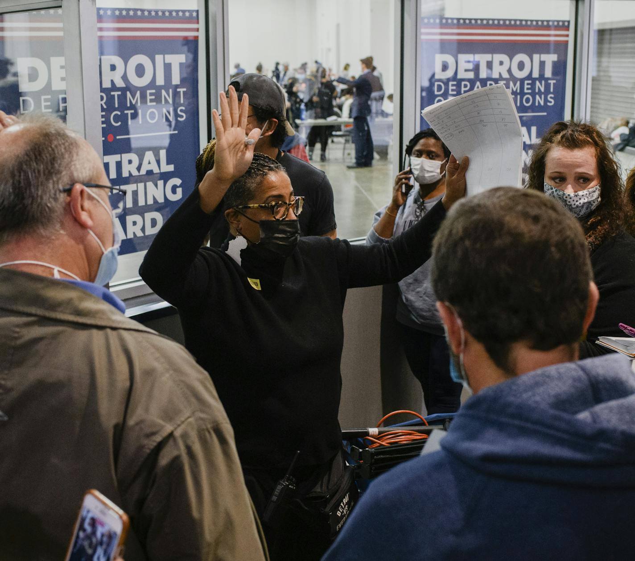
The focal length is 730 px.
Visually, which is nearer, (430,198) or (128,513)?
(128,513)

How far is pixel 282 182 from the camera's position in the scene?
208cm

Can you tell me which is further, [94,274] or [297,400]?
[297,400]

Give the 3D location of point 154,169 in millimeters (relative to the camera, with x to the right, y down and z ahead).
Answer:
(-675, -459, 3014)

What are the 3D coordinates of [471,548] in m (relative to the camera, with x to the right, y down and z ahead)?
(0.18, 0.31, 0.83)

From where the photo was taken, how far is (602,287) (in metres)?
2.10

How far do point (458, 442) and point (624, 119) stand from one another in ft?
16.7

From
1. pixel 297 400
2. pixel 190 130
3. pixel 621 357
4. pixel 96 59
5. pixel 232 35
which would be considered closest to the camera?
pixel 621 357

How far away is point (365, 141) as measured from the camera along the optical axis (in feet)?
28.2

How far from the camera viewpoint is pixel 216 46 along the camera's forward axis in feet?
10.4

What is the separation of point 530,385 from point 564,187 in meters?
1.63

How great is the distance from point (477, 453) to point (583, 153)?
5.80 feet

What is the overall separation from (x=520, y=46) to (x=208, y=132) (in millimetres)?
2004

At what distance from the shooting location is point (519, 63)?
4.17 m

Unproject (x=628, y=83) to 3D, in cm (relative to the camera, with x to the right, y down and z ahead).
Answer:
(217, -137, 507)

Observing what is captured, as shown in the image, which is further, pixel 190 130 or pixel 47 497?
pixel 190 130

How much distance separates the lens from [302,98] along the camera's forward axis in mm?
12055

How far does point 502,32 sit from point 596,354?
8.82ft

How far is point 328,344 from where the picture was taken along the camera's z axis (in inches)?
78.9

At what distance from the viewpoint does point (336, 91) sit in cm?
1199

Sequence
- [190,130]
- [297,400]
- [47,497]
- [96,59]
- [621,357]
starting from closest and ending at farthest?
[621,357], [47,497], [297,400], [96,59], [190,130]

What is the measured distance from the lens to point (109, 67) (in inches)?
109

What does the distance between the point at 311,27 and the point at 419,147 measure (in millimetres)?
14862
